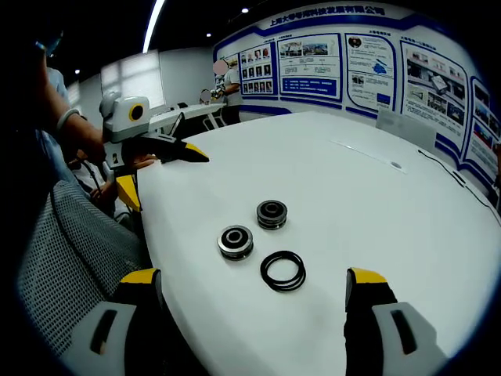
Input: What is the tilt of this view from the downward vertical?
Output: 56°
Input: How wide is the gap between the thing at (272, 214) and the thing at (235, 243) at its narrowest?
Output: 0.026 m
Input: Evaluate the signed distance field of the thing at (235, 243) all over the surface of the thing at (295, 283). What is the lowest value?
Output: 0.018 m
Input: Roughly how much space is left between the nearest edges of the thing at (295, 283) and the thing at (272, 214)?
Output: 0.039 m
